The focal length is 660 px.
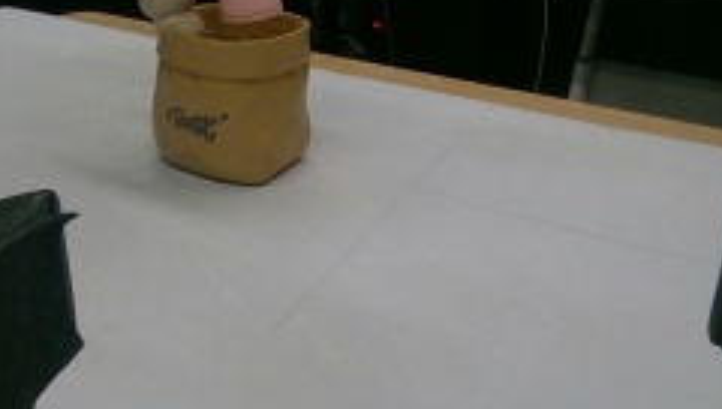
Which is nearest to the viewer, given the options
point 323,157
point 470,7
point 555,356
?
point 555,356

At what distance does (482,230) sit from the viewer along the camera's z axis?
309 millimetres

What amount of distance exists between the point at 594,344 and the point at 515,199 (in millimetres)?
109

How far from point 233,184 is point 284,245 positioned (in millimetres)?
64

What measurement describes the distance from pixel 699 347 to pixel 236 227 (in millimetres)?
195

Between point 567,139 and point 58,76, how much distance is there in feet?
1.178

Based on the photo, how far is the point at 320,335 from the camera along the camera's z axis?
0.781 ft

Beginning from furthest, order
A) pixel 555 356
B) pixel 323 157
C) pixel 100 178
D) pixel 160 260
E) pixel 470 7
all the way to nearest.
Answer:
1. pixel 470 7
2. pixel 323 157
3. pixel 100 178
4. pixel 160 260
5. pixel 555 356

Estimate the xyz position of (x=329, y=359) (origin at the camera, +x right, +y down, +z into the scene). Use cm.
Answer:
(-1.1, 5.4, 22.8)

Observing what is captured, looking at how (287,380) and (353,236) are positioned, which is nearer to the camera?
(287,380)

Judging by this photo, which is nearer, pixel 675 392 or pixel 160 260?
pixel 675 392

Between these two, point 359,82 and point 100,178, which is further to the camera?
point 359,82

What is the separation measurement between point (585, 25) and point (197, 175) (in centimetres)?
150.5

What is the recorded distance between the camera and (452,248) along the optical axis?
0.294 metres

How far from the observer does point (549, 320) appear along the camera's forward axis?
0.253 meters

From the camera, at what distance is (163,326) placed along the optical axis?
23.8 centimetres

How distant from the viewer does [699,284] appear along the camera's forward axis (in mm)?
277

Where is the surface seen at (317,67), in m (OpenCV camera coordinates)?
(-0.038, -0.117, 0.559)

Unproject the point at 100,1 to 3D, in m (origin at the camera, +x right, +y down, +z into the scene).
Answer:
(-0.601, -0.469, 1.477)

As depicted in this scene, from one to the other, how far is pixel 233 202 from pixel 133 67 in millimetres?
232

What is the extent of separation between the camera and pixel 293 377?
8.63 inches

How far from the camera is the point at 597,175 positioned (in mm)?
366

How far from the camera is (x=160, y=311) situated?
0.246 meters
